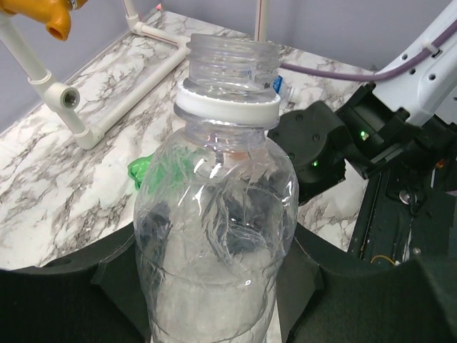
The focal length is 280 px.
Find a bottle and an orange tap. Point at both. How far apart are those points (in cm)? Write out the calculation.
Bottle: pixel (216, 205), depth ≈ 7.4 cm
Orange tap: pixel (50, 12), depth ≈ 28.5 cm
Difference in the image plane ≈ 25.3 cm
Depth difference = 28.5 − 7.4 = 21.1 cm
Straight-line distance = √(difference in the image plane² + depth difference²) = √(25.3² + 21.1²) = 32.9 cm
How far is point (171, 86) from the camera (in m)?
0.662
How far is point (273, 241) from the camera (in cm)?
8.4
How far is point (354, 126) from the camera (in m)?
0.301
